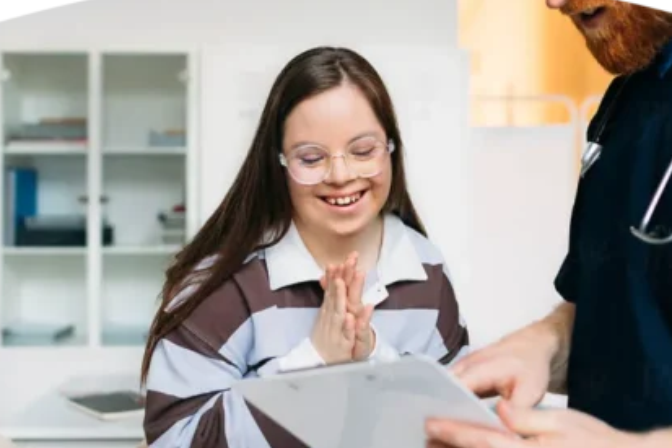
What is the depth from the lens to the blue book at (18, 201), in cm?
182.6
